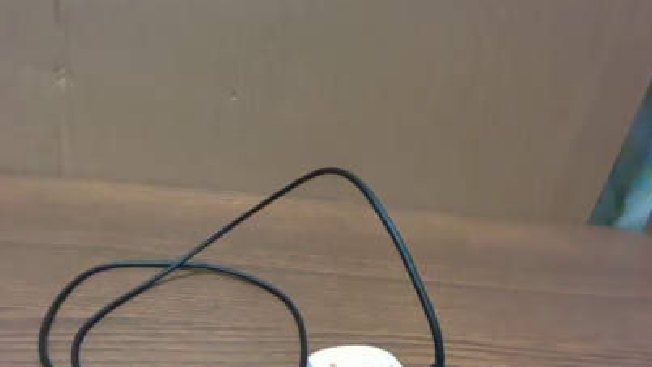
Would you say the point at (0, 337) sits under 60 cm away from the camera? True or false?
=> true
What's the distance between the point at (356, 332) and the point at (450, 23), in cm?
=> My estimate is 35.8 cm.
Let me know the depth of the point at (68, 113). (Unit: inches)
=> About 22.2 in.
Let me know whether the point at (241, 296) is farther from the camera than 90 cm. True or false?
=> false
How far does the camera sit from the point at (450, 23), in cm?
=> Roughly 59.6 cm.
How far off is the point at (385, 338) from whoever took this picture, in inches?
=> Looks like 16.3 in.
